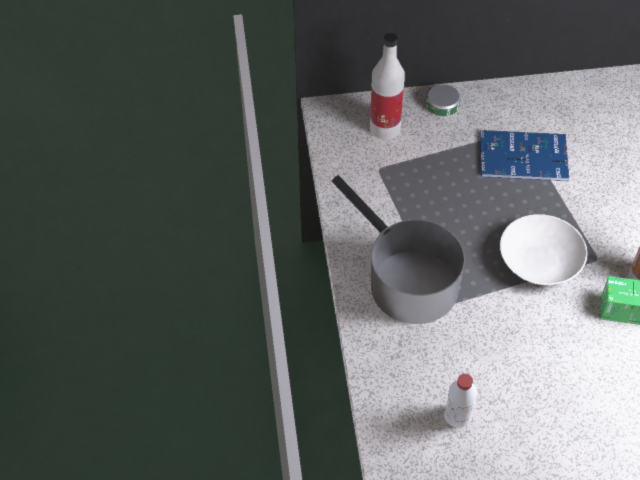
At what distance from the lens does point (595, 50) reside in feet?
8.901

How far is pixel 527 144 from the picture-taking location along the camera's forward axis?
102.32 inches

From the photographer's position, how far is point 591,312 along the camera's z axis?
232.7cm

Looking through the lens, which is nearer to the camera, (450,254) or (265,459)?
(450,254)

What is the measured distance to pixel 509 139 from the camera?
2609 millimetres

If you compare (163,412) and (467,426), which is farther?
(163,412)

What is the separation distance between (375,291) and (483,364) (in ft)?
0.907

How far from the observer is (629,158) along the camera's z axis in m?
2.586

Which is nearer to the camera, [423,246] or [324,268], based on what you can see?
[423,246]

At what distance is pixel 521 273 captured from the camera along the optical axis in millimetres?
2373

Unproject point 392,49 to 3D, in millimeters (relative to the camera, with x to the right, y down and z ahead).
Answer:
(164, -430, 2418)

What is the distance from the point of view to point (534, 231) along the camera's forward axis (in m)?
2.435

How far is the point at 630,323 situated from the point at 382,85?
0.770 meters

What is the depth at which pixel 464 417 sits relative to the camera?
2.132 metres

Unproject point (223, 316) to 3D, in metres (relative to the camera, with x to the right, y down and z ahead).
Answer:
(-0.276, 0.218, 3.060)

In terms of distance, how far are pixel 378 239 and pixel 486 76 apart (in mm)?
666

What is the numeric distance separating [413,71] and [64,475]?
1370 millimetres
